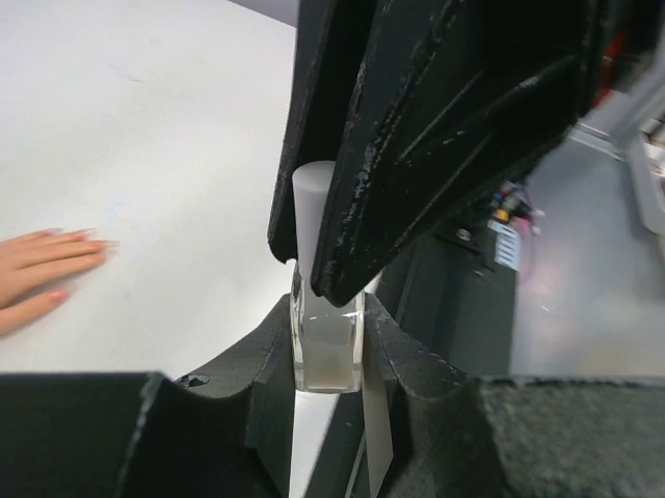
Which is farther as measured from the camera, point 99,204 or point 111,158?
point 111,158

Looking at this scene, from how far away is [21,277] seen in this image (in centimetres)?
35.6

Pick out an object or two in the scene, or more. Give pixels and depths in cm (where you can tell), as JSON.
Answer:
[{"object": "nails", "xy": [60, 295], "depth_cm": 37.5}, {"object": "small clear bottle", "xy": [327, 348]}]

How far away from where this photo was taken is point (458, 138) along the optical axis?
9.8 centimetres

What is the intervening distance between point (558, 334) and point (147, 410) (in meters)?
0.539

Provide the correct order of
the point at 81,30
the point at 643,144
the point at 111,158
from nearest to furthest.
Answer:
the point at 111,158
the point at 81,30
the point at 643,144

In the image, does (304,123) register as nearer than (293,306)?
Yes

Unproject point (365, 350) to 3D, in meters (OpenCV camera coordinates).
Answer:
(0.009, 0.027, 0.116)

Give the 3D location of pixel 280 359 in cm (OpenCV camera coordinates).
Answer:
(-1.2, 2.3, 8.9)

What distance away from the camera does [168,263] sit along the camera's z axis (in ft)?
1.404

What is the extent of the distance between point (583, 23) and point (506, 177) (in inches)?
1.53

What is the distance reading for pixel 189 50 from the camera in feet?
2.080

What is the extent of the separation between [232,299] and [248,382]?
0.360m

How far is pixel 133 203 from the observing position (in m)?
0.458

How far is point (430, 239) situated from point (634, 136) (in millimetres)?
499

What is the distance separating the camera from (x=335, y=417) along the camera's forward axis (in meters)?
0.379

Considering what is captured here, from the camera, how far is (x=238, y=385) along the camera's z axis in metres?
0.071

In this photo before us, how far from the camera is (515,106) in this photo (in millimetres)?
106
